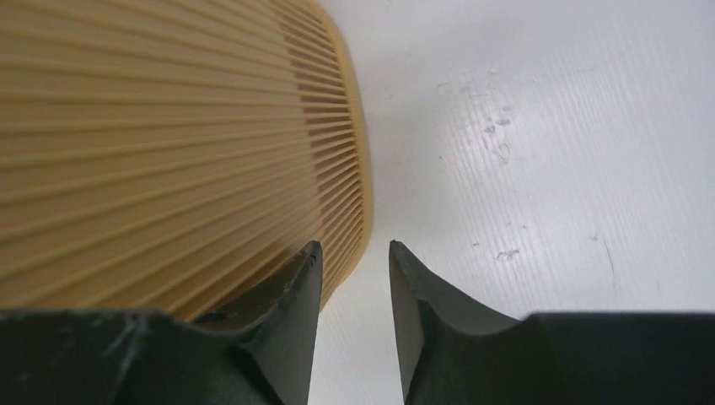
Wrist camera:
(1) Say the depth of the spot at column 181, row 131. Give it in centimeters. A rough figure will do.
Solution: 11 cm
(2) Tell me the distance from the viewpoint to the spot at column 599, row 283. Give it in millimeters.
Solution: 272 mm
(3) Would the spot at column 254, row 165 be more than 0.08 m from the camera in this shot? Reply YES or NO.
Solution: YES
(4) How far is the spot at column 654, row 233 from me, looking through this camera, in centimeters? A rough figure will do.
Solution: 26 cm
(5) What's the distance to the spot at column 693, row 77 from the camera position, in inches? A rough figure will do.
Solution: 9 in
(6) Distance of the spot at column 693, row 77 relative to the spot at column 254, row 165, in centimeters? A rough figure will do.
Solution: 29 cm
